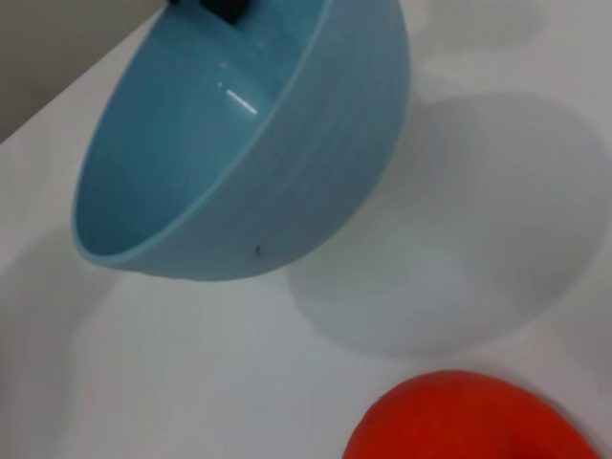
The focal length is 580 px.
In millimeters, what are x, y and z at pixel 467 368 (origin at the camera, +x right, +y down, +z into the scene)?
(61, 54, 230)

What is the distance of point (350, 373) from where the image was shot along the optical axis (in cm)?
25.3

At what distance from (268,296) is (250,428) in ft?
0.225

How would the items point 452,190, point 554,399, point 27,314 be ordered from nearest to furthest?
point 554,399 → point 452,190 → point 27,314

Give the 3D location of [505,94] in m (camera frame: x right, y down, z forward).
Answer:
(0.102, -0.072, 0.308)

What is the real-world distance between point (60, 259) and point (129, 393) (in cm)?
15.3

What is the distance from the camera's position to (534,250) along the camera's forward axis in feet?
0.810

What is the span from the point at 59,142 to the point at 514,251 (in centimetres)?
44.0

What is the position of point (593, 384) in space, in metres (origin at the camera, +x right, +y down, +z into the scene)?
(0.099, 0.054, 0.206)

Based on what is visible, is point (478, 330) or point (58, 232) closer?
point (478, 330)

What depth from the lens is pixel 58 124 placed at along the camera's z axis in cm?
56.3

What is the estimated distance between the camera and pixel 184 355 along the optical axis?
30.6 centimetres

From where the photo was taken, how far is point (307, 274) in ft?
0.979

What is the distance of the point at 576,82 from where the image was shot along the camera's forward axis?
0.954 feet

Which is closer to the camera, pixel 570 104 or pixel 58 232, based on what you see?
pixel 570 104

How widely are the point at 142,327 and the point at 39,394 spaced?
0.075 meters

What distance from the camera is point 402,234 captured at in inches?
11.22

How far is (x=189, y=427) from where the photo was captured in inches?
10.91

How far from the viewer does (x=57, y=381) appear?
1.124 feet

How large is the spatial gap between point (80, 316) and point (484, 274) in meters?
0.252

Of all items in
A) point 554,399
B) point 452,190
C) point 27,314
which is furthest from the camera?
point 27,314

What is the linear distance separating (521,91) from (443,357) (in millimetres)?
152

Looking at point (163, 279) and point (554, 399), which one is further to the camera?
point (163, 279)
